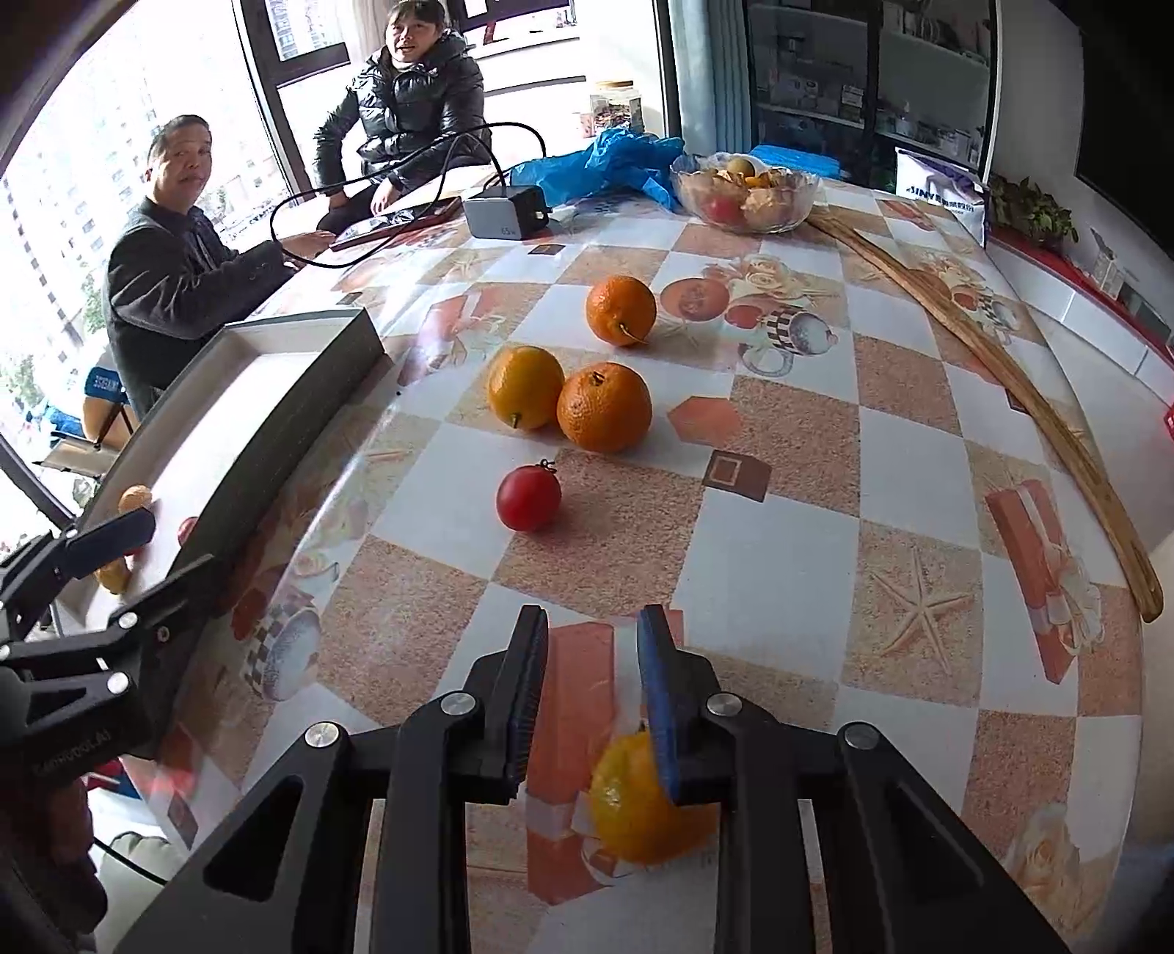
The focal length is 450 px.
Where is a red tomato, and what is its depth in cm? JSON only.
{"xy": [527, 494], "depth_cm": 15.8}
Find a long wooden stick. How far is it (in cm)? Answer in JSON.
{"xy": [955, 319], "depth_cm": 20.6}
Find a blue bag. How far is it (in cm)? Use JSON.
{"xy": [621, 160], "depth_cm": 33.7}
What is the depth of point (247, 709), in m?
0.134
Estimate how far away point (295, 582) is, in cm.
16.7
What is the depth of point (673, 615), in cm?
14.5
